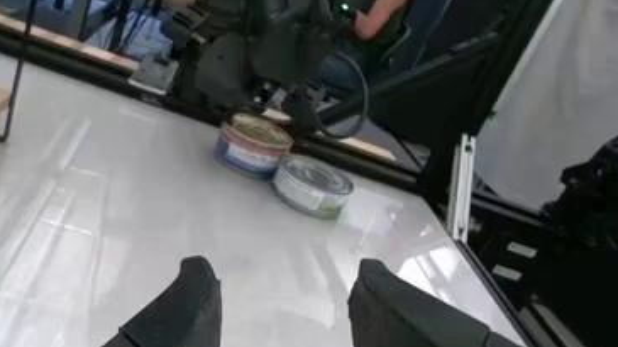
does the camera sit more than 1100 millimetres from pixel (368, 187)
no
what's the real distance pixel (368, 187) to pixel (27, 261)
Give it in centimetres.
53.0 centimetres
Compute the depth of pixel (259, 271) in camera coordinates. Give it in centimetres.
47.7 centimetres
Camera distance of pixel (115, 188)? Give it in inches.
19.5 inches
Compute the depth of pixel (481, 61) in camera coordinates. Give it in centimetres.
82.6 centimetres
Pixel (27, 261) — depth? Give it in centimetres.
35.7 centimetres
